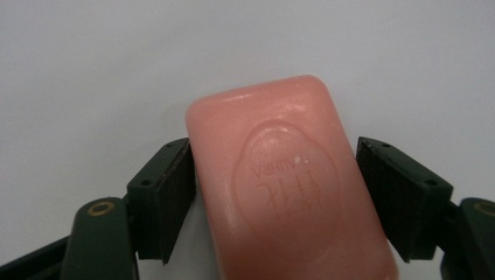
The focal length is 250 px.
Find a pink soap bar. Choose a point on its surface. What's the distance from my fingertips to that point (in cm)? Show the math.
Where the fingertips would meet: pixel (269, 156), depth ~ 11.4 cm
Pink soap bar: pixel (286, 180), depth ~ 8.0 cm
Forward = object depth - fingertip depth = 8.0 - 11.4 = -3.4 cm
Right of the fingertips ~ 0.3 cm
Down from the fingertips ~ 0.5 cm
Total distance = sqrt(forward**2 + right**2 + down**2) = sqrt((-3.4)**2 + 0.3**2 + 0.5**2) = 3.4 cm
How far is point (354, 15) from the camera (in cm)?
13.2
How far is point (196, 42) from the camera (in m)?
0.124
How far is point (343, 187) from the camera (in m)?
0.081
